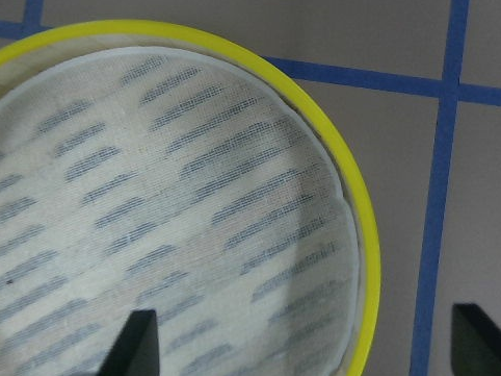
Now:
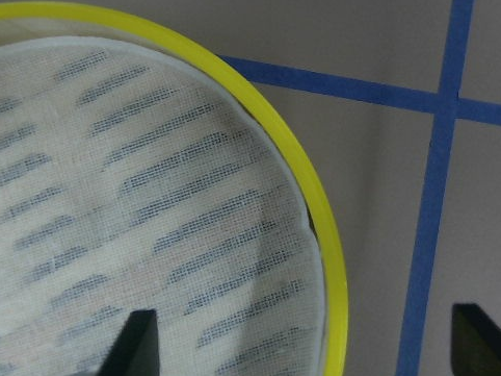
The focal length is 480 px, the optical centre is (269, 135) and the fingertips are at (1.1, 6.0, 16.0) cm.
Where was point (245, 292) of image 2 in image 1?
[290, 253]
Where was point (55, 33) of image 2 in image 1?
[120, 45]
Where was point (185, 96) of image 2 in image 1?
[232, 92]
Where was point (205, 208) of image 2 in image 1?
[253, 186]
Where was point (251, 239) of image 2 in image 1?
[293, 209]
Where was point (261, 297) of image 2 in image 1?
[303, 257]
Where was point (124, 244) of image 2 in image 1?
[187, 218]
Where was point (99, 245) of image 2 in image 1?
[166, 220]
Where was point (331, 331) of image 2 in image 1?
[369, 277]
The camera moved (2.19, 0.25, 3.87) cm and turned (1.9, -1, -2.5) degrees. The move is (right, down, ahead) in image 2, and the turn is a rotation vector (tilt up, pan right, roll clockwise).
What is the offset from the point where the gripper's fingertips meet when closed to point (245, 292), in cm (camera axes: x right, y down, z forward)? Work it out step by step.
Match in image 1: (290, 253)
Lens distortion: small
Without the rotation = (290, 253) rotated by (-1.9, 1, 2.5) degrees = (293, 271)
Parallax in x = 293 − 245 = 48 px
Pixels from centre = 293 − 269 = 24 px
Depth = (focal length × move right − pixels from centre × move ahead) / parallax = (480 × 2.19 − 24 × 3.87) / 48 = (1051.2 − 92.88) / 48 = 958.32 / 48 = 20.0 cm
Right of the camera = (x − centre x) × depth / focal length = (245 − 269) × 20.0 / 480 = -1.0 cm
Down from the camera = (y − centre y) × depth / focal length = (292 − 135) × 20.0 / 480 = 6.5 cm
Offset = (right, down, depth) − fingertips = (-1.0, 6.5, 20.0) − (1.1, 6.0, 16.0) = (-2.1, 0.5, 4.0) cm
Between the fingers? no
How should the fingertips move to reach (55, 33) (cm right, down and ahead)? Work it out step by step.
Match in image 1: (120, 45)
Lens distortion: small
Without the rotation = (120, 45) rotated by (-1.9, 1, 2.5) degrees = (134, 56)
Parallax in x = 134 − 55 = 79 px
Pixels from centre = 134 − 269 = -135 px
Depth = (focal length × move right − pixels from centre × move ahead) / parallax = (480 × 2.19 − (-135) × 3.87) / 79 = (1051.2 − (-522.45)) / 79 = 1573.65 / 79 = 19.9 cm
Right of the camera = (x − centre x) × depth / focal length = (55 − 269) × 19.9 / 480 = -8.9 cm
Down from the camera = (y − centre y) × depth / focal length = (33 − 135) × 19.9 / 480 = -4.2 cm
Offset = (right, down, depth) − fingertips = (-8.9, -4.2, 19.9) − (1.1, 6.0, 16.0) = (-10.0, -10.2, 3.9) cm
Between the fingers? no
